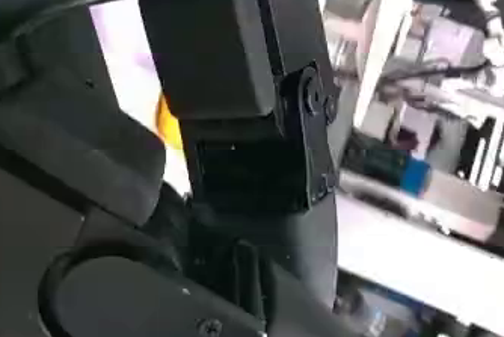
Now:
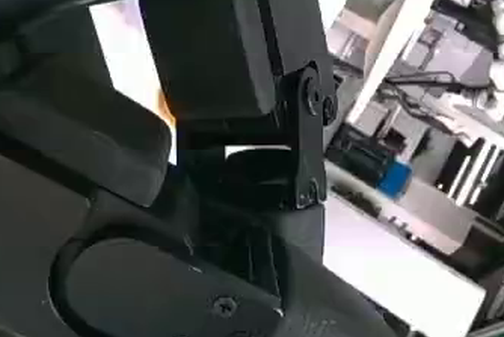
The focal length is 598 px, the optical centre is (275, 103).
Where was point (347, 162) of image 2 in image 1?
[365, 168]
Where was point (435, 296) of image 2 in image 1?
[479, 284]
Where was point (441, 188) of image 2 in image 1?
[462, 176]
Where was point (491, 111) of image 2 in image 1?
[492, 88]
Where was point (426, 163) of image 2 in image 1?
[442, 155]
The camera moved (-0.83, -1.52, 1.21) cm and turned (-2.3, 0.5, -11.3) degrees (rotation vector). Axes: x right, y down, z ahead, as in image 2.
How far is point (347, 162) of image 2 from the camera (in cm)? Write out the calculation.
In image 1: (365, 168)
Lens distortion: small
Without the rotation = (365, 168) rotated by (2.3, -0.5, 11.3) degrees = (347, 160)
Parallax in y = 160 − 162 = -2 px, too small to triangulate
Depth ≈ 511.9 cm
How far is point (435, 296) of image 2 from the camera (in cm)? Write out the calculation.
In image 1: (479, 284)
Lens distortion: small
Without the rotation = (479, 284) rotated by (2.3, -0.5, 11.3) degrees = (434, 293)
Parallax in y = 293 − 296 = -3 px, too small to triangulate
Depth ≈ 414.4 cm
